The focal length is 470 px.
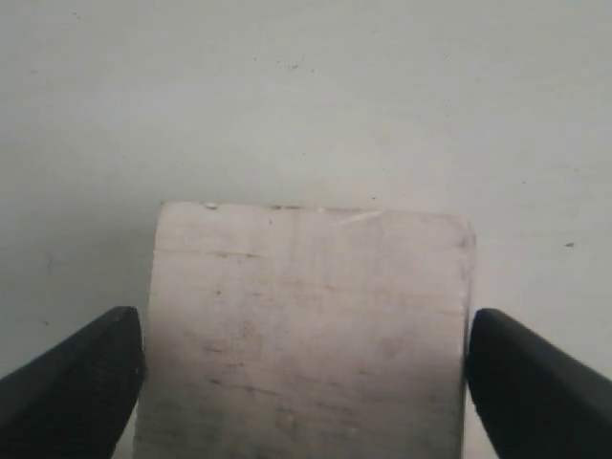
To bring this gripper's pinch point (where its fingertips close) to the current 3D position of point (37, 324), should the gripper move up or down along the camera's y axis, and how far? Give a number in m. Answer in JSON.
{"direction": "down", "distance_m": 0.023}

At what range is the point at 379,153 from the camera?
18.4 centimetres

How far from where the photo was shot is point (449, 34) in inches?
7.06

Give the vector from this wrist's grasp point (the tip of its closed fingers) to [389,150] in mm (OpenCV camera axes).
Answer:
(32, -57, 63)

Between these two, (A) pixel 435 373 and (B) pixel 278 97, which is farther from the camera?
(B) pixel 278 97

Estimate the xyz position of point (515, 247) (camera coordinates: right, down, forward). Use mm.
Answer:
(73, 12, 165)

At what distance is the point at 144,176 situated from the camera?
223 millimetres

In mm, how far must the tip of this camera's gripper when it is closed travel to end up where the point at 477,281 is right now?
77

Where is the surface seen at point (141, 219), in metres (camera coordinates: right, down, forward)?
(-0.076, 0.004, 0.221)

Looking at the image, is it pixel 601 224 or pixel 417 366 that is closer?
pixel 417 366

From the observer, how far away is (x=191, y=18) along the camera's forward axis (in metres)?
0.222

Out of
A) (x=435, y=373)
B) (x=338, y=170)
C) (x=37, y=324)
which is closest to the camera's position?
(x=435, y=373)

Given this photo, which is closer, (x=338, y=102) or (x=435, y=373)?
(x=435, y=373)

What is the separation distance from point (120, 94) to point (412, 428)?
20.3 cm

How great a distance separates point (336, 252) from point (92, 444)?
0.062m

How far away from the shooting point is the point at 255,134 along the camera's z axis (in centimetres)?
20.4

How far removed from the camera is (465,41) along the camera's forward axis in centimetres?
17.7

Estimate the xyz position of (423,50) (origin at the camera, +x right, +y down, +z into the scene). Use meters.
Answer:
(0.046, -0.062, 0.182)

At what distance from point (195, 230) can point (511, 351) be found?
7.5 cm

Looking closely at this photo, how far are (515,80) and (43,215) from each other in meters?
0.226

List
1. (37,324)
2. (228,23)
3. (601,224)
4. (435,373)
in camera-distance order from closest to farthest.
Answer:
1. (435,373)
2. (601,224)
3. (228,23)
4. (37,324)

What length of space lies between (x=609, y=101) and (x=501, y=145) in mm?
36

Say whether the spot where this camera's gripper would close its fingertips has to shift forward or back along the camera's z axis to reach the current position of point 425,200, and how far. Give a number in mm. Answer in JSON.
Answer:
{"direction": "forward", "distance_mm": 56}

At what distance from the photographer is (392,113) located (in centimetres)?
18.4

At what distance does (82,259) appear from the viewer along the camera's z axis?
9.11 inches

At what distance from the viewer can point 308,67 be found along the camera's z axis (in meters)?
0.198
